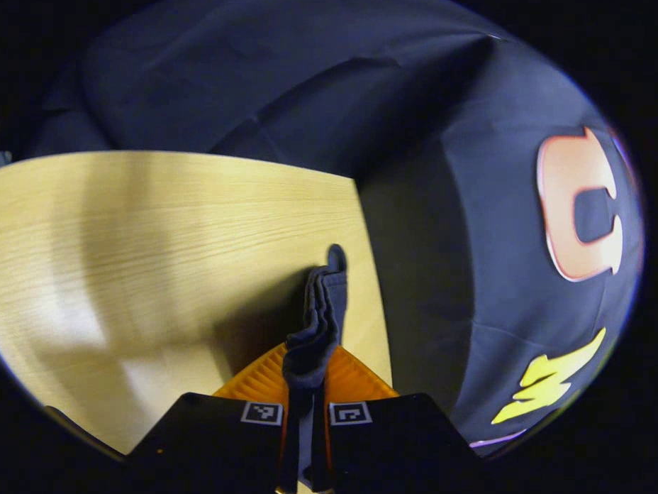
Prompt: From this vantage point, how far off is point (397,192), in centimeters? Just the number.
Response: 35.6

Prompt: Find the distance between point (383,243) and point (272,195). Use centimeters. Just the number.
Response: 23.2

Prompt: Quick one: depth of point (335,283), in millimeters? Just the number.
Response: 248

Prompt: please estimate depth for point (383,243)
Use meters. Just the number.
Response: 0.395

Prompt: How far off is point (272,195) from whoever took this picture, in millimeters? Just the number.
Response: 233

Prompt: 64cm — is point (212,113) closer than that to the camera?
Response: Yes.

